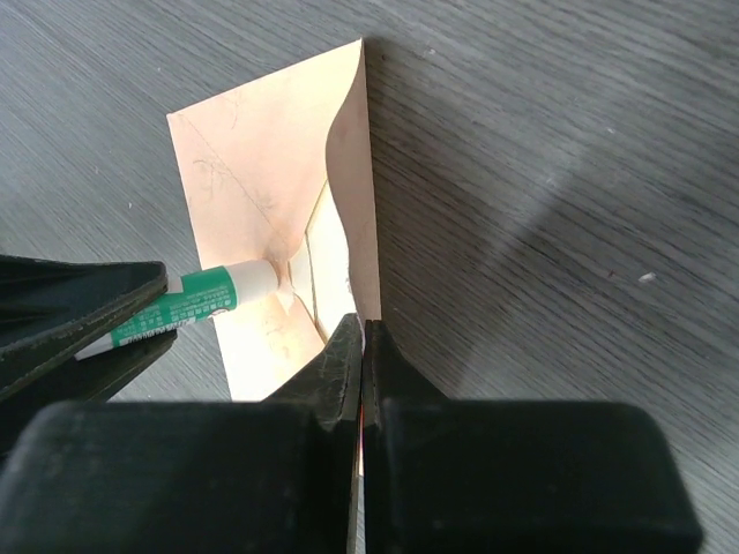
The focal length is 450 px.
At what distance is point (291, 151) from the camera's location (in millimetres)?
177

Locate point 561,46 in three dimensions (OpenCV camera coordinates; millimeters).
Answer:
(52, -63, 122)

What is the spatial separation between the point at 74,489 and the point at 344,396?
0.184ft

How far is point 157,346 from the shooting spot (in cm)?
17.3

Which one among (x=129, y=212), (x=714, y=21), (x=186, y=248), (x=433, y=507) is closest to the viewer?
(x=433, y=507)

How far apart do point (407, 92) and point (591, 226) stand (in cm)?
7.2

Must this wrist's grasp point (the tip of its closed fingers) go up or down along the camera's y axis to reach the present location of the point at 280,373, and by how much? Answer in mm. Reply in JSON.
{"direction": "down", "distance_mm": 27}

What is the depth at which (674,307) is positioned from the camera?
123 millimetres

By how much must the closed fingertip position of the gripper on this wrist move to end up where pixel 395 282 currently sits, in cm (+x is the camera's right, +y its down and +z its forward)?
(1.2, -1.6, 1.9)

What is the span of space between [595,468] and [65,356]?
0.150 metres

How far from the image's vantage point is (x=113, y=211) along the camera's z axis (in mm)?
260

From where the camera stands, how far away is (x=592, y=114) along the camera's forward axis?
12.2cm

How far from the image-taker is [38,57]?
264 mm

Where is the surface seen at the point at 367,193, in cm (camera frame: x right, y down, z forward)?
(-0.1, -2.9, 15.9)

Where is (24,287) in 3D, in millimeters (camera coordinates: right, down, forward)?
(-115, 4, 148)

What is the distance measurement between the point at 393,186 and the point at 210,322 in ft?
0.433

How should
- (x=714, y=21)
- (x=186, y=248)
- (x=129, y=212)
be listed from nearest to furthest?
(x=714, y=21)
(x=186, y=248)
(x=129, y=212)

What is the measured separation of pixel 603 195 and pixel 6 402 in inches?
7.55

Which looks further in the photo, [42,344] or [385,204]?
[385,204]

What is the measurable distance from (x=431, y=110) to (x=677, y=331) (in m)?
0.098

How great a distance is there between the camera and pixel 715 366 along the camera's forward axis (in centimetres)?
12.1

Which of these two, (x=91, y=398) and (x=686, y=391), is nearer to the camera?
(x=686, y=391)

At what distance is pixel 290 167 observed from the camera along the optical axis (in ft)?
0.588

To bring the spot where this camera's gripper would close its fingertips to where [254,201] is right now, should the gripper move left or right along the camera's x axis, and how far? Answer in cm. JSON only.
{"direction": "left", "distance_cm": 4.7}

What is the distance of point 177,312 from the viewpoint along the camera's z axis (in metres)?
0.170

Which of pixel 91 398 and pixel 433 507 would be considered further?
pixel 91 398

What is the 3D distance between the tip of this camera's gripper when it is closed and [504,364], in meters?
0.049
